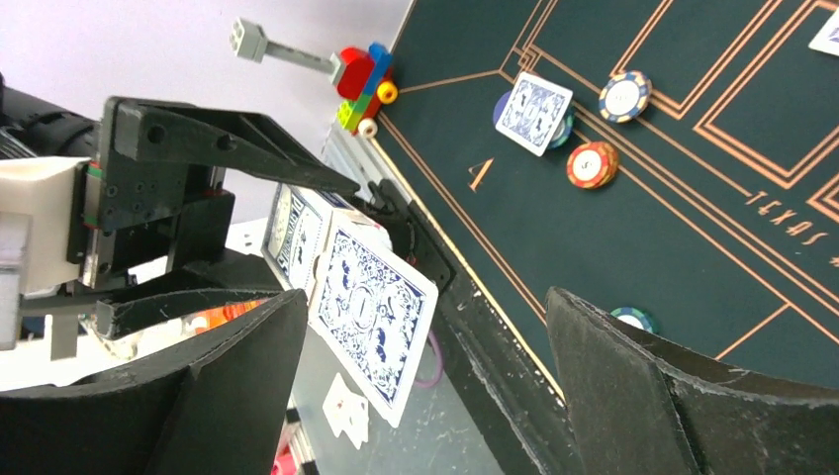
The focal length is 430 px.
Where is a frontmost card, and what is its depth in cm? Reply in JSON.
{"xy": [528, 123], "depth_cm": 43.0}
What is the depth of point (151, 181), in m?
0.203
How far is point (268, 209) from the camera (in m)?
0.815
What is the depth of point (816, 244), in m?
0.276
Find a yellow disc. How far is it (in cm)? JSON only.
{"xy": [386, 91], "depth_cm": 61.1}
